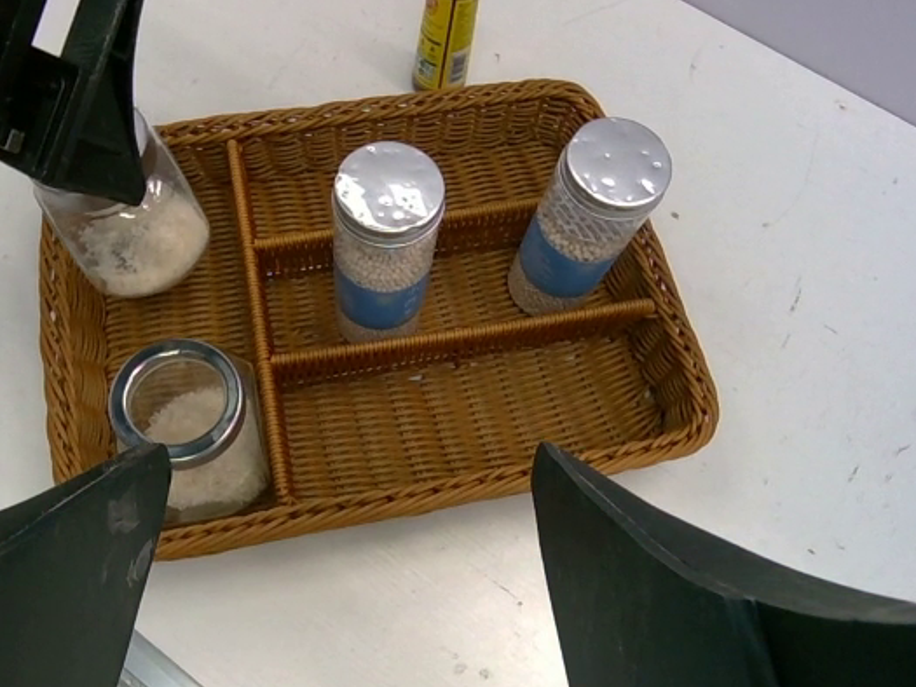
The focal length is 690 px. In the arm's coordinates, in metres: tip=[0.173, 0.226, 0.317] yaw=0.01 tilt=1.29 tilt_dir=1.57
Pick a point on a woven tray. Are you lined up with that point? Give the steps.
Woven tray: at (402, 428)
Where the gripper would land if it went straight down: (352, 603)
Error right in the picture ≈ 0.031 m
Error up in the picture ≈ 0.113 m
Picture right, in the arm's axes = (cos(yaw), sin(yaw)) = (cos(0.01), sin(0.01)) = (1.000, 0.010)
Picture up, in the arm's axes = (-sin(yaw), cos(yaw)) = (-0.010, 1.000)
Move = error right * picture right + error up * picture up = 0.031 * (1.000, 0.010) + 0.113 * (-0.010, 1.000) = (0.030, 0.113) m
Target = tip + move = (0.173, 0.226) + (0.030, 0.113) = (0.203, 0.339) m
Distance to move = sqrt(0.030^2 + 0.113^2) = 0.117 m
Lined up (within 0.02 m)? 0.117 >= 0.02, so no
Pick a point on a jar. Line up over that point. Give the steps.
Jar: at (611, 180)
Where the gripper would land if it went straight down: (352, 603)
Error right in the picture ≈ 0.133 m
Error up in the picture ≈ 0.198 m
Picture right, in the arm's axes = (cos(yaw), sin(yaw)) = (cos(0.01), sin(0.01)) = (1.000, 0.010)
Picture up, in the arm's axes = (-sin(yaw), cos(yaw)) = (-0.010, 1.000)
Move = error right * picture right + error up * picture up = 0.133 * (1.000, 0.010) + 0.198 * (-0.010, 1.000) = (0.131, 0.199) m
Target = tip + move = (0.173, 0.226) + (0.131, 0.199) = (0.304, 0.425) m
Distance to move = sqrt(0.131^2 + 0.199^2) = 0.238 m
Lined up before the move (within 0.02 m)? 0.238 >= 0.02, so no
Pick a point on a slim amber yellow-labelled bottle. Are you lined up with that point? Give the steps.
Slim amber yellow-labelled bottle: at (452, 6)
Where the gripper would land if it went straight down: (352, 603)
Error right in the picture ≈ 0.064 m
Error up in the picture ≈ 0.396 m
Picture right, in the arm's axes = (cos(yaw), sin(yaw)) = (cos(0.01), sin(0.01)) = (1.000, 0.010)
Picture up, in the arm's axes = (-sin(yaw), cos(yaw)) = (-0.010, 1.000)
Move = error right * picture right + error up * picture up = 0.064 * (1.000, 0.010) + 0.396 * (-0.010, 1.000) = (0.060, 0.397) m
Target = tip + move = (0.173, 0.226) + (0.060, 0.397) = (0.233, 0.623) m
Distance to move = sqrt(0.060^2 + 0.397^2) = 0.402 m
Lined up (within 0.02 m)? 0.402 >= 0.02, so no
